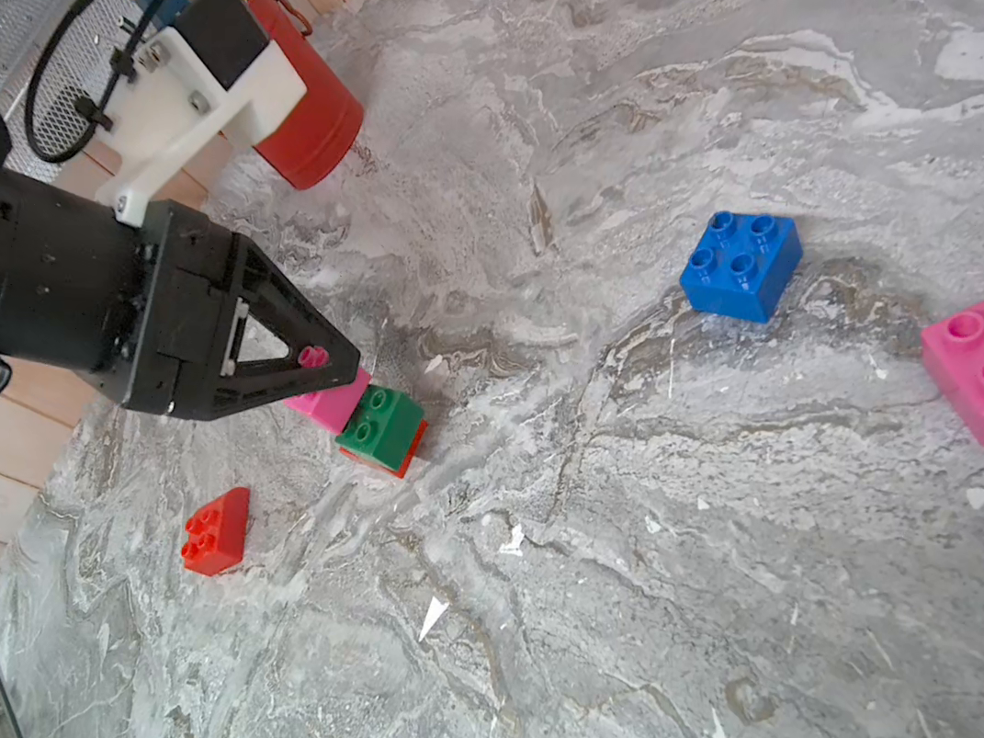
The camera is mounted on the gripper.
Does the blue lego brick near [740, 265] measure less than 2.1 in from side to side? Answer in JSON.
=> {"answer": true}
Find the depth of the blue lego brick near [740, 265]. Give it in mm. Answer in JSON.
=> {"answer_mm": 233}
